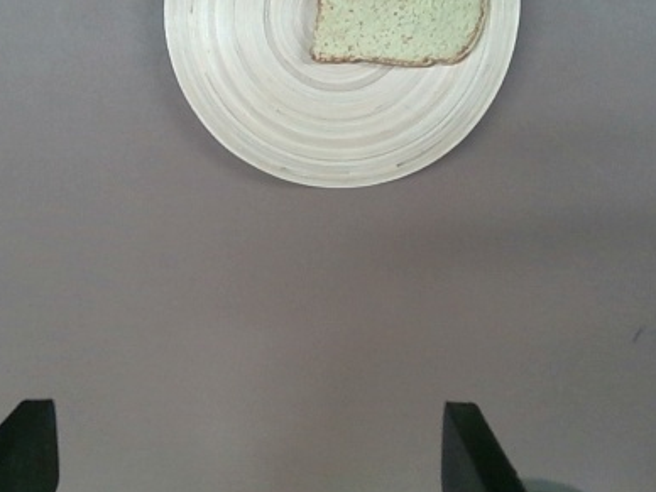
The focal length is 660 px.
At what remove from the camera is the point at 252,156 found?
23.25 inches

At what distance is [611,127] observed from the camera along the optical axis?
620 millimetres

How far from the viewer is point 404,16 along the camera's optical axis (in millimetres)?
555

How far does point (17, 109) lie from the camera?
1.972 feet

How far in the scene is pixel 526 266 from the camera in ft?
2.150

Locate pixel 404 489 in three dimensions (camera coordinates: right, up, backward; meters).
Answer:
(0.080, -0.256, -0.720)

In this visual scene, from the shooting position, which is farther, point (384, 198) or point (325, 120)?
point (384, 198)

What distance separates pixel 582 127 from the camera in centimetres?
62.0

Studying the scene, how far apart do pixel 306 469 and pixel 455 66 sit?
17.24 inches

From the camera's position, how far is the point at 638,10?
23.27 inches

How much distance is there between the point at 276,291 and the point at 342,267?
7.0 centimetres

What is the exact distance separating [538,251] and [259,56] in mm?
327

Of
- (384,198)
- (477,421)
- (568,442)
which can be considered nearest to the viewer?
(477,421)

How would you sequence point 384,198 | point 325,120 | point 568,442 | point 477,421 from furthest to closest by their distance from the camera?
point 568,442 → point 384,198 → point 325,120 → point 477,421

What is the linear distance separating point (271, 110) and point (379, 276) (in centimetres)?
19.5

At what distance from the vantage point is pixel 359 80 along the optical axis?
0.589 metres

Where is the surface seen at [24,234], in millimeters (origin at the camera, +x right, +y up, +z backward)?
(-302, 12, -635)

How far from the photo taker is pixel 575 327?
0.673 meters

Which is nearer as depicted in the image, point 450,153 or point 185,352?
point 450,153

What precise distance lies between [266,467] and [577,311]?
0.357 meters

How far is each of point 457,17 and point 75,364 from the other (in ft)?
1.652

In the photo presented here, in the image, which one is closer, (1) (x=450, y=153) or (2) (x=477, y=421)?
(2) (x=477, y=421)

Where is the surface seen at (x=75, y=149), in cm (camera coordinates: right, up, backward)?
(-24.4, 9.3, -61.4)
